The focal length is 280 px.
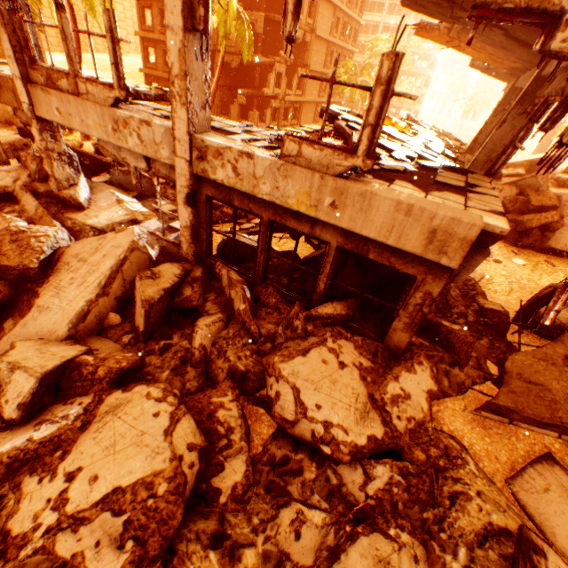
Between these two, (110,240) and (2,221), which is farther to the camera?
(2,221)

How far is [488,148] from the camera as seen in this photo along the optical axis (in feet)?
23.7

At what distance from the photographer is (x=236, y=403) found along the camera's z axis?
172 inches

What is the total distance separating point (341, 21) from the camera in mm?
35250

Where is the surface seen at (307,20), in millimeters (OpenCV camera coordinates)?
(2409, -26957, 29094)

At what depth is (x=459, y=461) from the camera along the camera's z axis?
4.02m

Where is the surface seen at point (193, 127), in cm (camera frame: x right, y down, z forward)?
(-160, -276, 501)

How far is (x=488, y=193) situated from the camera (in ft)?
16.4

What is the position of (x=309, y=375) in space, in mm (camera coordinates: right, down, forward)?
(378, 1372, 4242)

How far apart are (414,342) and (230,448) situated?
388 cm

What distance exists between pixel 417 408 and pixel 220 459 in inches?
124

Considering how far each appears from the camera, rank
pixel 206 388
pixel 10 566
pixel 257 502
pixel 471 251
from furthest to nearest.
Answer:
1. pixel 206 388
2. pixel 471 251
3. pixel 257 502
4. pixel 10 566

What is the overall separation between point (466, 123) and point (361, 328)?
3249 inches

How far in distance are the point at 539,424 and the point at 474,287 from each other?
4.17 m

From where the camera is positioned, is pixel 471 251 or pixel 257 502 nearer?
pixel 257 502

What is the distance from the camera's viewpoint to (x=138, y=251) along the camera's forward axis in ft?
19.4

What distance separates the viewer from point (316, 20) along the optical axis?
99.1ft

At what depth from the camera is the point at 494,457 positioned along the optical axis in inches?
177

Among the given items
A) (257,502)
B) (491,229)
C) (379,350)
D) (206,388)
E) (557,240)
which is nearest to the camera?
(257,502)

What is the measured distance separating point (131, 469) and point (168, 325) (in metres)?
3.33

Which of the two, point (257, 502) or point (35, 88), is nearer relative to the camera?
point (257, 502)

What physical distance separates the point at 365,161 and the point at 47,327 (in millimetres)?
6265

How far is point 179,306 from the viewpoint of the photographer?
19.0 ft
